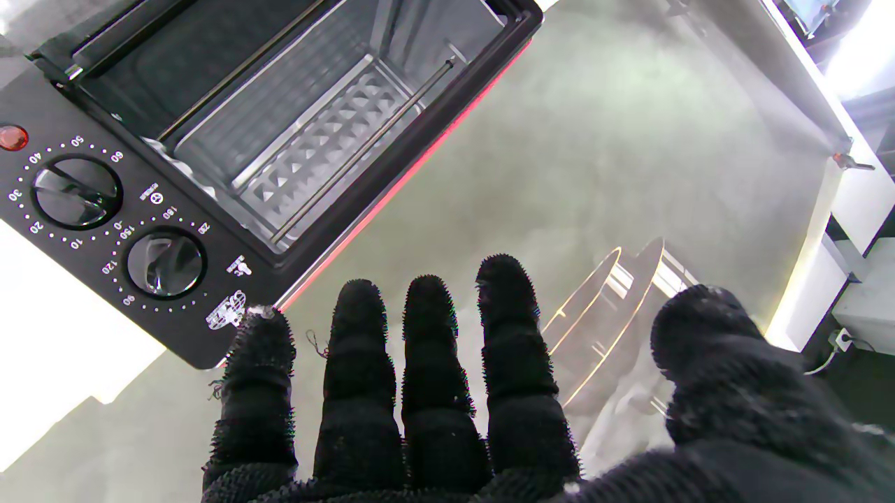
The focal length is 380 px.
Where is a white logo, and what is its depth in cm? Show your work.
Position in the image: (225, 309)
Edges: (213, 329), (246, 297)
Size in the image = √((246 - 213)² + (329 - 297)²) = 46 px
Physical size ≈ 2.4 cm
Distance from the camera = focal length × physical size / size in the image = 380 × 2.4 / 46 = 19.8 cm
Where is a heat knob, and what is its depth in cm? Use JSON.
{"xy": [166, 263], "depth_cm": 20.5}
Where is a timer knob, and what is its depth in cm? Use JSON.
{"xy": [76, 191], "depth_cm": 19.3}
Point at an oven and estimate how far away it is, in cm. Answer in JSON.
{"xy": [294, 133], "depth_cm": 40.2}
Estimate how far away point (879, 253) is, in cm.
191.2
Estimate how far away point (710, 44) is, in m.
1.016
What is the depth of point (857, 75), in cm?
206.9
